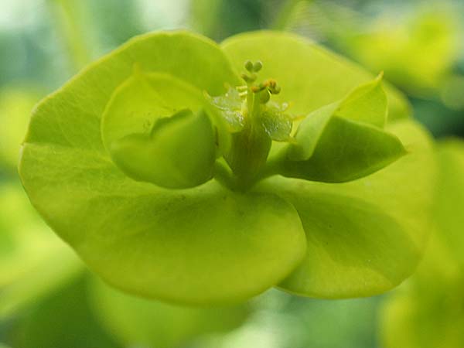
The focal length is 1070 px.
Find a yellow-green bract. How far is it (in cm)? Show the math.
Position in the image: (242, 174)
Opposite edges: (22, 149), (431, 192)
Size in the image = √((431 − 22)² + (192 − 149)²) = 411 px
True size ≈ 2.0 cm
Distance = focal length × true size ÷ size in the image = 1070 × 2.0 ÷ 411 = 5.2 cm
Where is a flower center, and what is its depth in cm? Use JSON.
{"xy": [253, 124], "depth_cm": 5.2}
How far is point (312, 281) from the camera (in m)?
0.05
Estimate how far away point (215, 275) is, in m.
0.05
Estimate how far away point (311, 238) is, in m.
0.05
